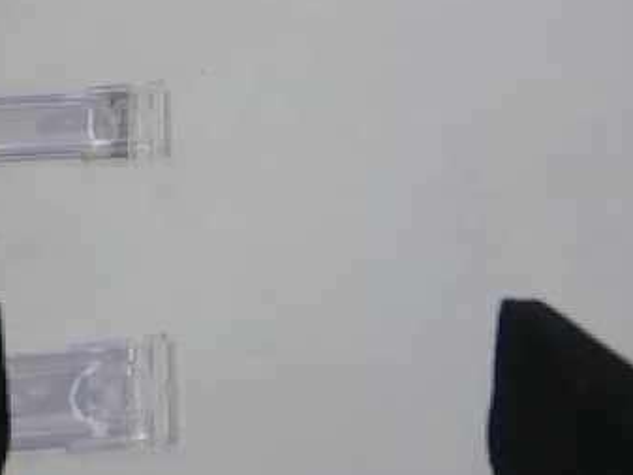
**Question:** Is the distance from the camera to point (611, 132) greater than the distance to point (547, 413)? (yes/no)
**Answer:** Yes

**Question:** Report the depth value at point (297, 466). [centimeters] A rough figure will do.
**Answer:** ~33cm

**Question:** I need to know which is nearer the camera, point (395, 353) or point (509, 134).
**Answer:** Point (395, 353)

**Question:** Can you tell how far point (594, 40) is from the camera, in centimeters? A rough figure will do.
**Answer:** ~44cm

